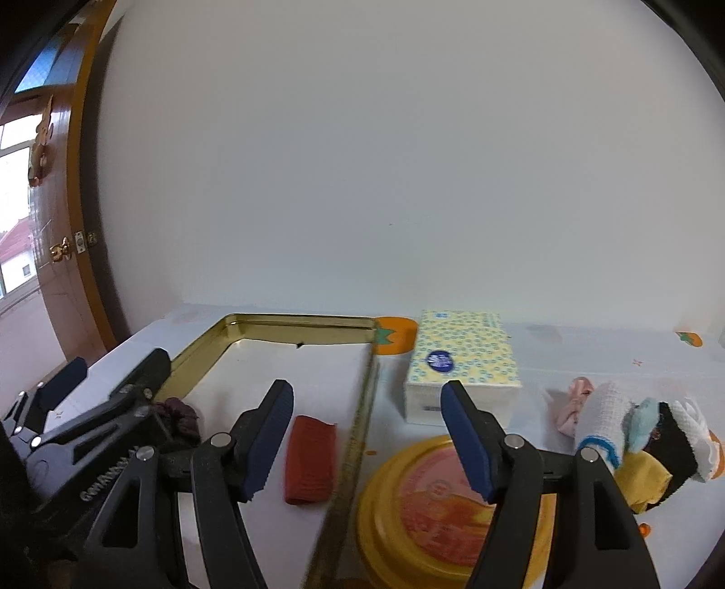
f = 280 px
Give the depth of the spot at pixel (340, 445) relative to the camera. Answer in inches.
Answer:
7.7 inches.
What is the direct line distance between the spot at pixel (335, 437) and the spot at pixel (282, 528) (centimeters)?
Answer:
approx 8.2 centimeters
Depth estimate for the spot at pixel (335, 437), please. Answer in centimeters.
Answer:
It's 19.5 centimeters away.
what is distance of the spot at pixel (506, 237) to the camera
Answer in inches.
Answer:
The spot at pixel (506, 237) sits about 12.7 inches away.
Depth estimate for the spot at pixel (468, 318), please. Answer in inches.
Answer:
10.9 inches or so.
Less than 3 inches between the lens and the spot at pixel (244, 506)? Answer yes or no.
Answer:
no
